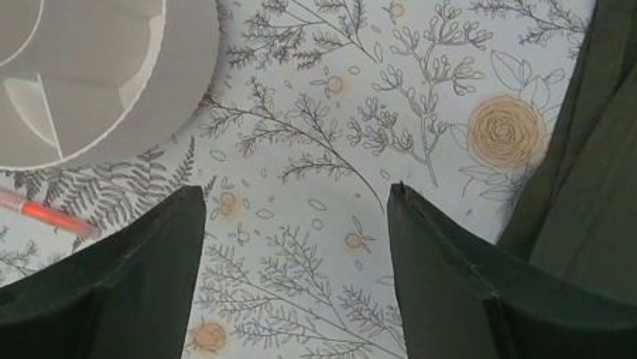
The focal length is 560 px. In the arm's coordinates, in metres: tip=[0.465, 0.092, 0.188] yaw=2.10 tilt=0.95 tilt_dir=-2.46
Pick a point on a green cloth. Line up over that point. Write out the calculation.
Green cloth: at (633, 211)
Spot straight below the gripper: (362, 179)
Gap right in the picture ≈ 0.130 m
Gap up in the picture ≈ -0.013 m
Picture right, in the arm's axes = (cos(yaw), sin(yaw)) = (cos(2.10), sin(2.10)) = (-0.505, 0.863)
Picture up, in the arm's axes = (-sin(yaw), cos(yaw)) = (-0.863, -0.505)
Move = gap right * picture right + gap up * picture up = 0.130 * (-0.505, 0.863) + (-0.013) * (-0.863, -0.505) = (-0.054, 0.119) m
Goal = tip + move = (0.465, 0.092) + (-0.054, 0.119) = (0.411, 0.211) m
Length of the move = sqrt((-0.054)^2 + 0.119^2) = 0.131 m
Lined up before the move (within 0.02 m)? 0.131 >= 0.02, so no
